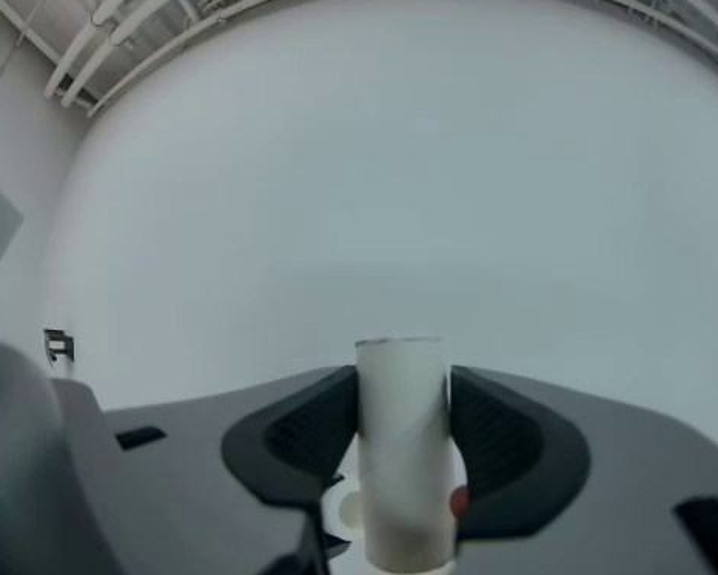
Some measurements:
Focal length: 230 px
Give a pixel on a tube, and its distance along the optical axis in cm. (401, 447), 9.4 cm
